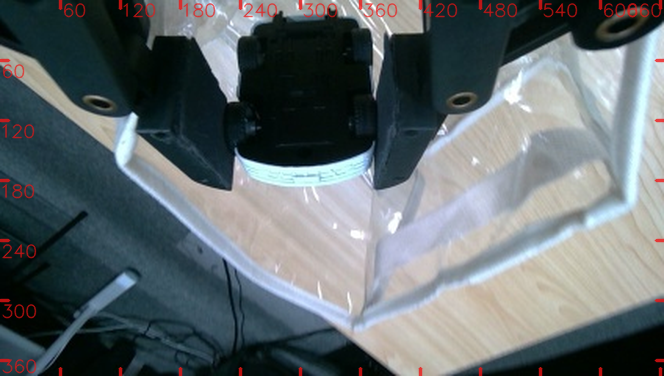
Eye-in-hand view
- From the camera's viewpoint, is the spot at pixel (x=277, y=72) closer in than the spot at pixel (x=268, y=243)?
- Yep
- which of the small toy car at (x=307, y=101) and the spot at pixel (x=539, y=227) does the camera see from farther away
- The spot at pixel (x=539, y=227)
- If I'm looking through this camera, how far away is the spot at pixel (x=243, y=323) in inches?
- 61.1 inches
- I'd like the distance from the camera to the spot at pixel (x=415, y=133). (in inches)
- 2.8 inches
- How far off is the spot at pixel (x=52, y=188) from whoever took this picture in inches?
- 50.3 inches
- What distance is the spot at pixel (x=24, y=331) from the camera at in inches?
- 59.8 inches
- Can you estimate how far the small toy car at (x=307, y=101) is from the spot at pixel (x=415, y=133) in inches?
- 1.4 inches
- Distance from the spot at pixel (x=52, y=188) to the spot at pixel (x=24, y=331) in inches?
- 29.7 inches
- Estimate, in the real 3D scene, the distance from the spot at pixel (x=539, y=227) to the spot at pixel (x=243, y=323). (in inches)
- 63.7 inches
